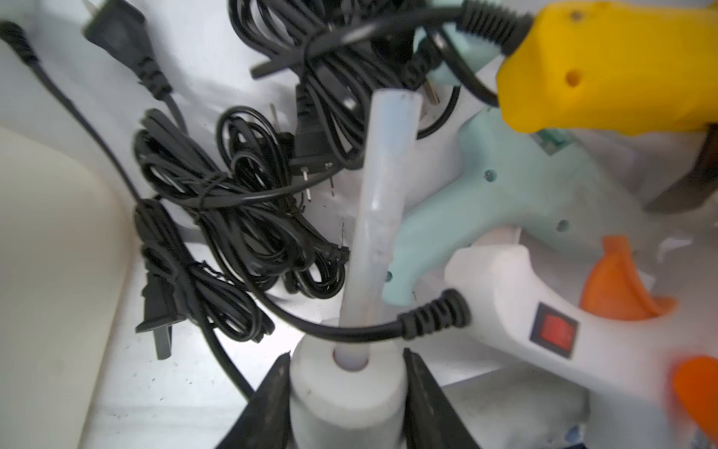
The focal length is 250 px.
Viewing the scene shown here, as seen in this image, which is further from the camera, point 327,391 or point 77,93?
point 77,93

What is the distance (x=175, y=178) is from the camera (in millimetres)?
109

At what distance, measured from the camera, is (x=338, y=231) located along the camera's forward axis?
0.466ft

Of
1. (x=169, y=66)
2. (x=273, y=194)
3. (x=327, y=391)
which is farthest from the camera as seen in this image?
(x=169, y=66)

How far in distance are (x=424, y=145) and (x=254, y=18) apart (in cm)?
10.5

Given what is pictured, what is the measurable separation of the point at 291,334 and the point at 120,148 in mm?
138

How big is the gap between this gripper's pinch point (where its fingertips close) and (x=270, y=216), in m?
0.065

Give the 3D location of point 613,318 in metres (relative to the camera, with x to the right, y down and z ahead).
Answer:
(0.091, 0.030, 0.086)

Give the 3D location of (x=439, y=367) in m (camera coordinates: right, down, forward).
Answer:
(0.052, 0.077, 0.146)

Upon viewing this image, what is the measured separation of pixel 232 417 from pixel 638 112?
0.228 metres

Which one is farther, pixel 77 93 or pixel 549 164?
pixel 77 93

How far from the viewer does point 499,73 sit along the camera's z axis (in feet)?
0.296

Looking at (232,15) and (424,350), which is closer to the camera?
(232,15)

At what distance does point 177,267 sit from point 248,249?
0.038 m

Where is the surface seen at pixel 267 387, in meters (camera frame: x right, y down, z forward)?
(-0.025, 0.046, 0.076)

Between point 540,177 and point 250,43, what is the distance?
0.144 metres

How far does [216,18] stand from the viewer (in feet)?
0.434

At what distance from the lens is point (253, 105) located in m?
0.135

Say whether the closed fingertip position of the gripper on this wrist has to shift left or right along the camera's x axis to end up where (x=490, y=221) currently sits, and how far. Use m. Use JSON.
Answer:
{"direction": "right", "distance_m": 0.066}

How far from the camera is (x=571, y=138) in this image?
4.43 inches

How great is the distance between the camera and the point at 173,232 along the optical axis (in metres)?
0.124

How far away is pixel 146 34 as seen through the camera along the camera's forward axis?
0.128 metres

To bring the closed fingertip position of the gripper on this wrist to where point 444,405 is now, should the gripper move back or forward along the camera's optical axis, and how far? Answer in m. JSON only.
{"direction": "back", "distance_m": 0.026}

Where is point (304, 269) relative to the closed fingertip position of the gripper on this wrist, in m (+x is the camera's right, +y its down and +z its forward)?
(-0.021, -0.032, 0.017)

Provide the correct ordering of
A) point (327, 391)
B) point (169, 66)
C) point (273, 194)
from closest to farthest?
point (327, 391), point (273, 194), point (169, 66)

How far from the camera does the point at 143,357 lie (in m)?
0.154
